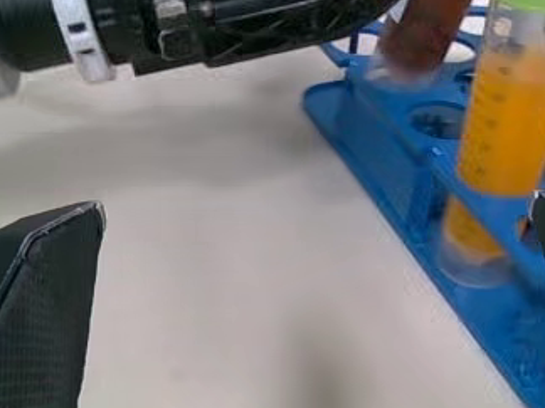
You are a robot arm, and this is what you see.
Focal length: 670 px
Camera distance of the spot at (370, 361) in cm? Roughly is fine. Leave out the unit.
22
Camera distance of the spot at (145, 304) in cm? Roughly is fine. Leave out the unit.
24
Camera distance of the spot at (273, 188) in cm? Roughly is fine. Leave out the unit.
29
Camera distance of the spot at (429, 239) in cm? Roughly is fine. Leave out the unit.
25
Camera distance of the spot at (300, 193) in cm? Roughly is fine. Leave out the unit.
29
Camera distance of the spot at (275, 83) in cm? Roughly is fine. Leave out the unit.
36
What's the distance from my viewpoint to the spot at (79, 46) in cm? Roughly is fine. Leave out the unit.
22
